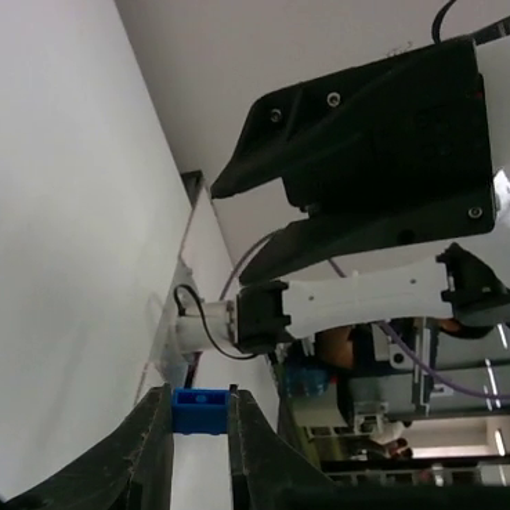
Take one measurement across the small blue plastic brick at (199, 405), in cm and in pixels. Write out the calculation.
Physical size ≈ 1.1 cm
Edge pixels: (199, 432), (200, 390)
Size in the image = √((200 − 199)² + (432 − 390)²) = 42 px
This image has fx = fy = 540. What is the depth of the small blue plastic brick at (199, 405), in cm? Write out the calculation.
Distance from the camera = focal length × physical size ÷ size in the image = 540 × 1.1 ÷ 42 = 14.1 cm
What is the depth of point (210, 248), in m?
0.94
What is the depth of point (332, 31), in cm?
73.7
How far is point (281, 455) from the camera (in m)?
0.09
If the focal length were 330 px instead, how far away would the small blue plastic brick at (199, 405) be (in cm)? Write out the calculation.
Distance from the camera = focal length × physical size ÷ size in the image = 330 × 1.1 ÷ 42 = 8.6 cm
